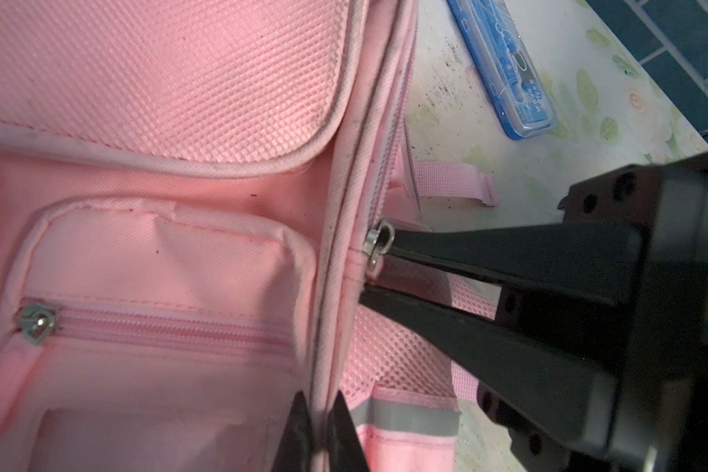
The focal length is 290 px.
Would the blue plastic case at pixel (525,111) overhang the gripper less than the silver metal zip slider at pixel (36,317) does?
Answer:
no
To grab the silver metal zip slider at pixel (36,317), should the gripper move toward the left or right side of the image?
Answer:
left
